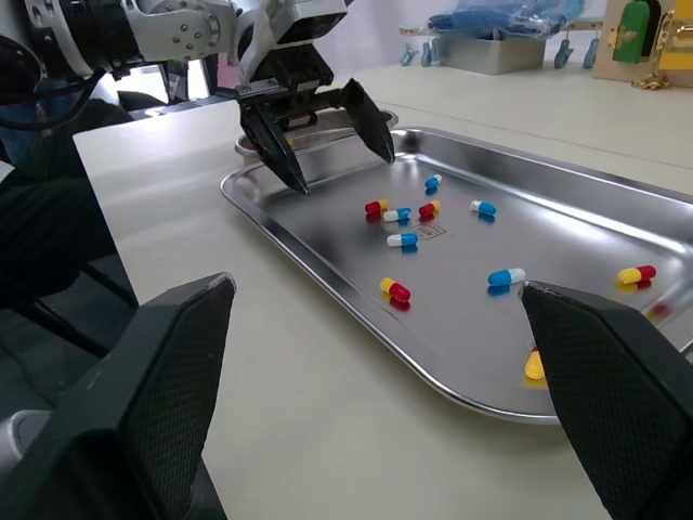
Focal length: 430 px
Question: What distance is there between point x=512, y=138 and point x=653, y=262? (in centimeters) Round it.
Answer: 26

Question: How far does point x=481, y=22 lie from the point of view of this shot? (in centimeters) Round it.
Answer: 72

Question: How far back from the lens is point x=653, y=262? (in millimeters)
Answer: 240

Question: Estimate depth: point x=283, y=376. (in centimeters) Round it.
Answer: 20

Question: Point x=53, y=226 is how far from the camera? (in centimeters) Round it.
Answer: 89

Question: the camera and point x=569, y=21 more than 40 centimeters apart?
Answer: Yep.

